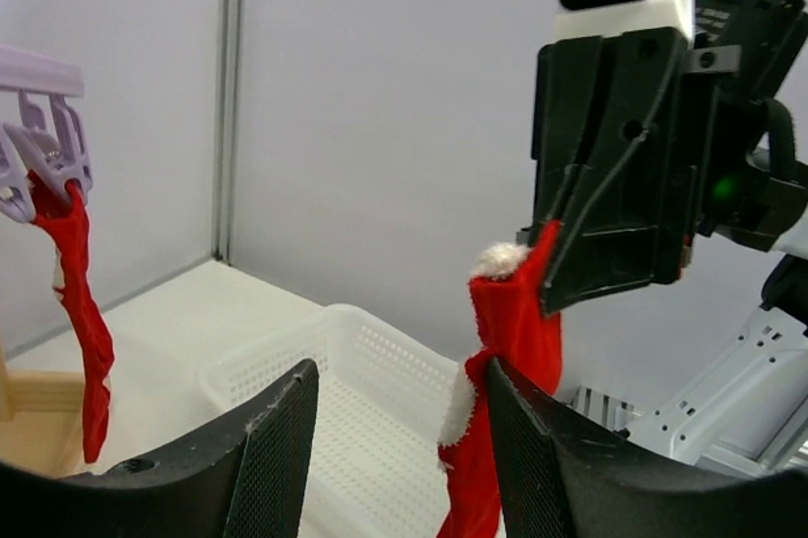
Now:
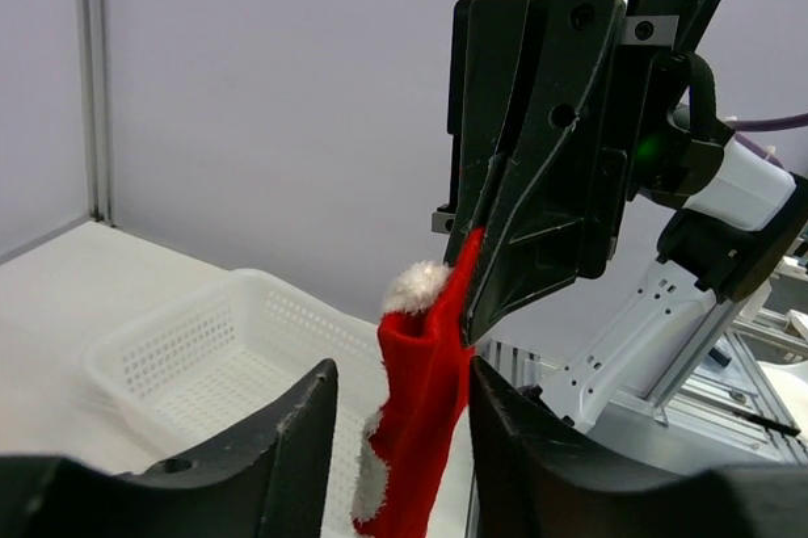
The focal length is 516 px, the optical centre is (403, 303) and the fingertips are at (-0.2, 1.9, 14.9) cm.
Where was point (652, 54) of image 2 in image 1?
[716, 81]
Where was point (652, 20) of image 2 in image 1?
[714, 50]
